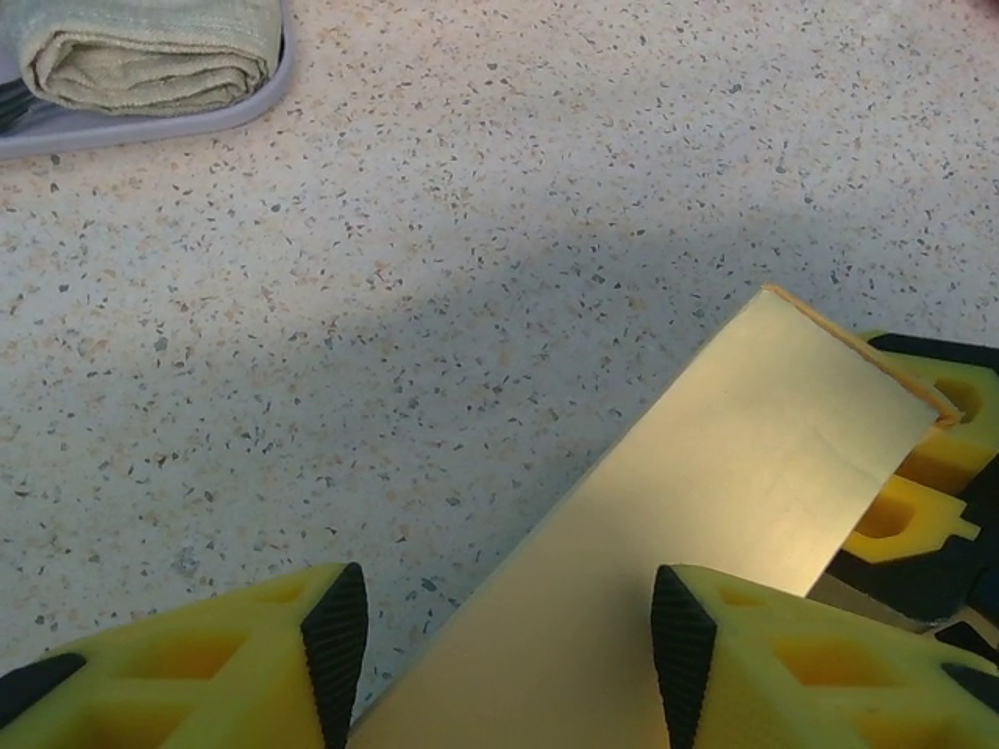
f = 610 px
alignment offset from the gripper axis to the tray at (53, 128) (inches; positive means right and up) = -6.1, 2.1
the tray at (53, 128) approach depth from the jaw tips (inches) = 5.9
